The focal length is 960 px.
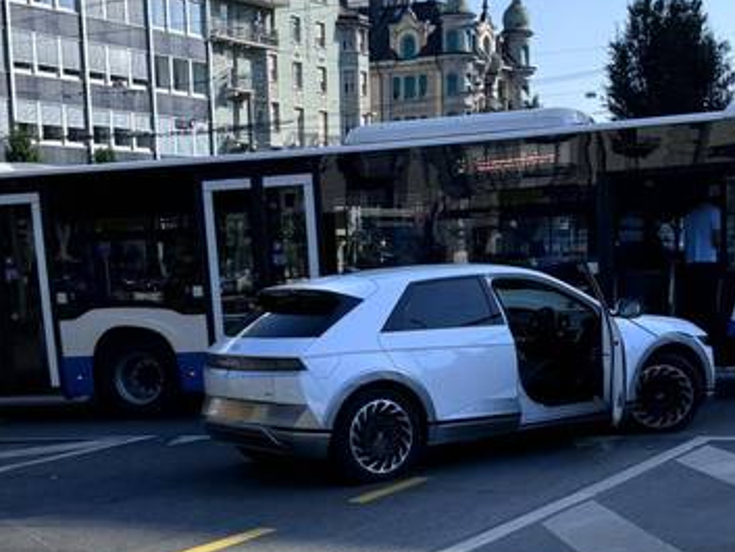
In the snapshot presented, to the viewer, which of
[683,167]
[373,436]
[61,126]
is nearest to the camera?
[373,436]

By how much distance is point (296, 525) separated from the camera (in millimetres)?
6653

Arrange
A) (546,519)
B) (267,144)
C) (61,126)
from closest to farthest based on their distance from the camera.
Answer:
(546,519) < (61,126) < (267,144)

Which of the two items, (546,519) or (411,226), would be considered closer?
(546,519)

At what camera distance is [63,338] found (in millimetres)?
12012

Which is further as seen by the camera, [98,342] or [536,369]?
[98,342]

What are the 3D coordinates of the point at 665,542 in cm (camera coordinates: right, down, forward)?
(180, 161, 572)

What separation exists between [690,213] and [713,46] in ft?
106

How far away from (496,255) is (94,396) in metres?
5.22

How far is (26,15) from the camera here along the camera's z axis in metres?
46.5

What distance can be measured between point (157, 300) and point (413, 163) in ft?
11.5

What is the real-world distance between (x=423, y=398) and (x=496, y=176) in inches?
152

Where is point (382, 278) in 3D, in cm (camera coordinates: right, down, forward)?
(13, 2, 802)

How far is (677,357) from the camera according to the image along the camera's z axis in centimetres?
880

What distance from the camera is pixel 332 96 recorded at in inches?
2799

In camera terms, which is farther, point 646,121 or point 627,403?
point 646,121

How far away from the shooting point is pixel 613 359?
8.12 meters

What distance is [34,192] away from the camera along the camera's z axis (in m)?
12.1

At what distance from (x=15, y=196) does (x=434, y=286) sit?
6548mm

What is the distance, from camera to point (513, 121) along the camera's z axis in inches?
437

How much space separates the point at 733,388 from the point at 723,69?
106 feet

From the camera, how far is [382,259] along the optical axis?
11.2 metres

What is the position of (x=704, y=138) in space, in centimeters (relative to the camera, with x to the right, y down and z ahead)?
(368, -150, 1020)
